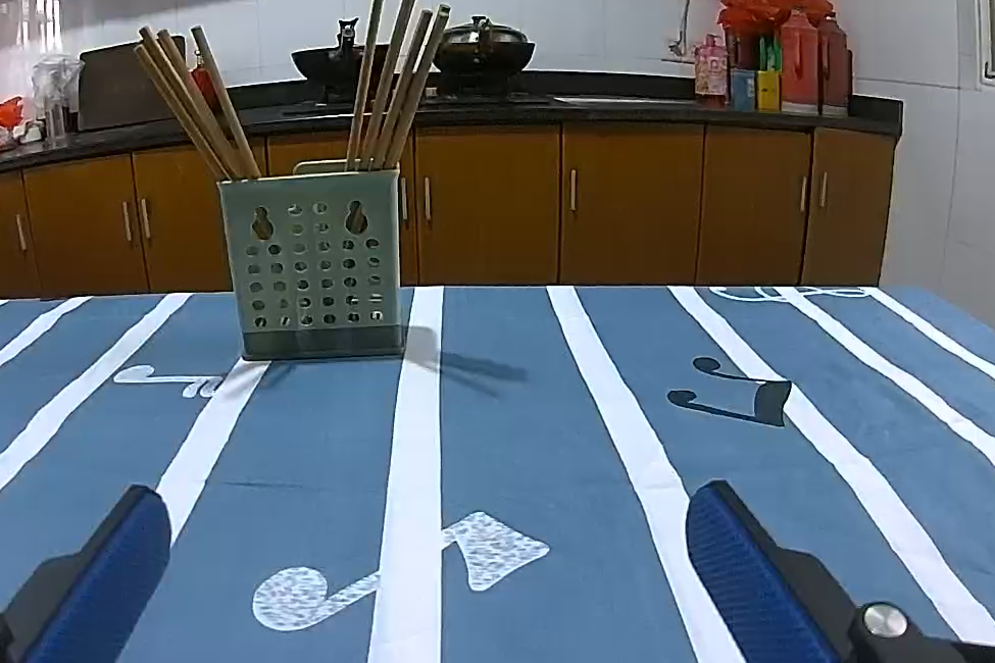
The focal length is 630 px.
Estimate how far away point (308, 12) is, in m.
1.904
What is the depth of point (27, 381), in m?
0.443
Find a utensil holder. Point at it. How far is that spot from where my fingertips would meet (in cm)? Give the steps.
Where the fingertips would meet: at (435, 492), depth ≈ 12.9 cm
Utensil holder: at (310, 240), depth ≈ 44.9 cm
Forward = object depth - fingertip depth = 44.9 - 12.9 = 32.0 cm
Right of the fingertips ≈ -8.8 cm
Down from the fingertips ≈ -9.4 cm
Total distance = √(forward² + right² + down²) = √(32.0² + (-8.8)² + (-9.4)²) = 34.5 cm
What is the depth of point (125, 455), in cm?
35.0
